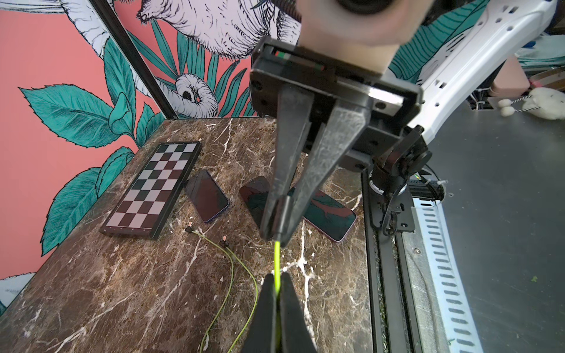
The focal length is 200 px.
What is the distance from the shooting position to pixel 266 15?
0.513 m

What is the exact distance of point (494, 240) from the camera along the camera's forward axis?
0.326 m

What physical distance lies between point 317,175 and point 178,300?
393 mm

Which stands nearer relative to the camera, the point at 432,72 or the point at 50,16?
the point at 432,72

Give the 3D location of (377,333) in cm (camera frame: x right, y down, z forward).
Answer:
(14.4, 21.9, 28.5)

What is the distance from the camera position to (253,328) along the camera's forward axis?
0.064 meters

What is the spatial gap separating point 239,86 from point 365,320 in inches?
26.42

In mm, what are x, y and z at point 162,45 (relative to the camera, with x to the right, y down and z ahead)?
(-372, -381, 641)

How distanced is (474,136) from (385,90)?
527 mm

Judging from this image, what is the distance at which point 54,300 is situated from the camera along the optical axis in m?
0.403

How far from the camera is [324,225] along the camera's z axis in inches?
15.39

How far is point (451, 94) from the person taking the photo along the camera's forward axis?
0.284m

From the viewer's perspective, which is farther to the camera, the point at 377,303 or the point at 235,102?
the point at 235,102

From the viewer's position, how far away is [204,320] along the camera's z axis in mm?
334

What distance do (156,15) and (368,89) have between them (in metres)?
0.724

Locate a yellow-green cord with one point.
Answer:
[276,256]

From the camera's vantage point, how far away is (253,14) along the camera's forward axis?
51.8 centimetres

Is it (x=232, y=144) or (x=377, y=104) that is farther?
(x=232, y=144)
